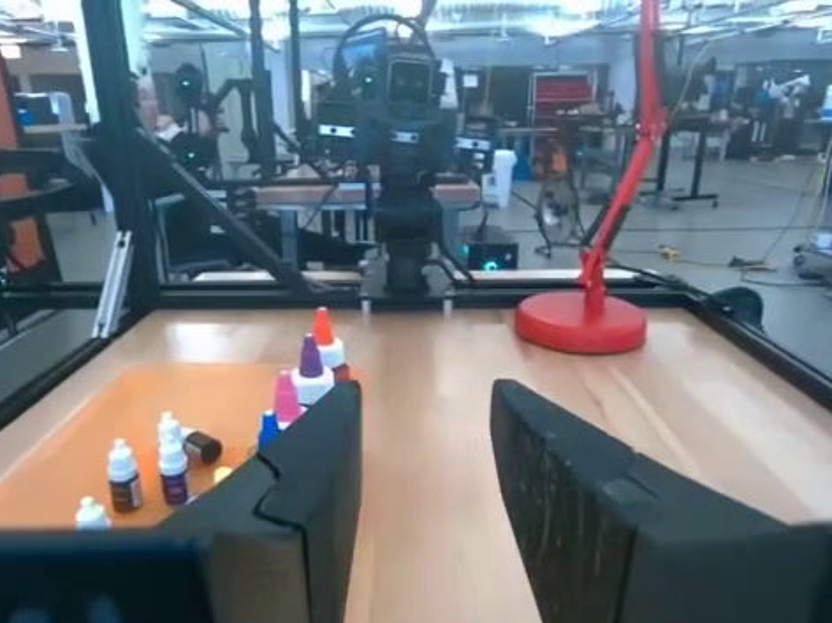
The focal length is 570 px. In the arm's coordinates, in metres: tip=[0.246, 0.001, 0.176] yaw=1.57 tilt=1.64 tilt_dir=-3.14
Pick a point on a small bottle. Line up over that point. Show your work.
Small bottle: at (125, 486)
Going straight down, the gripper lands: below the picture
Gap right in the picture: about -0.181 m
Gap up in the picture: about 0.229 m
Picture right, in the arm's axes = (cos(yaw), sin(yaw)) = (cos(1.57), sin(1.57)) = (0.001, 1.000)
Picture up, in the arm's axes = (-sin(yaw), cos(yaw)) = (-1.000, 0.001)
Move = gap right * picture right + gap up * picture up = -0.181 * (0.001, 1.000) + 0.229 * (-1.000, 0.001) = (-0.229, -0.181) m
Goal = tip + move = (0.246, 0.001) + (-0.229, -0.181) = (0.017, -0.180) m
Length of the move = sqrt((-0.229)^2 + (-0.181)^2) = 0.292 m
Already lined up (within 0.02 m)? 0.292 >= 0.02, so no
